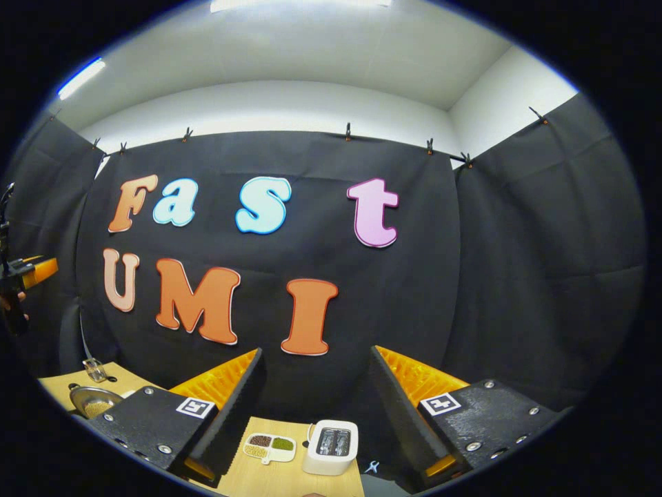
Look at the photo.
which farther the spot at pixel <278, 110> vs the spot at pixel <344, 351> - The spot at pixel <278, 110>
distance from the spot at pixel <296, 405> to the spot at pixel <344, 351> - 317 mm
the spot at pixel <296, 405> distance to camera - 607 mm
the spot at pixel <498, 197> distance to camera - 686 mm
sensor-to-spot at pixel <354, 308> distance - 704 mm
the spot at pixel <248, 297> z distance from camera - 676 mm
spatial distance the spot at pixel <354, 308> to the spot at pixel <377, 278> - 138 mm
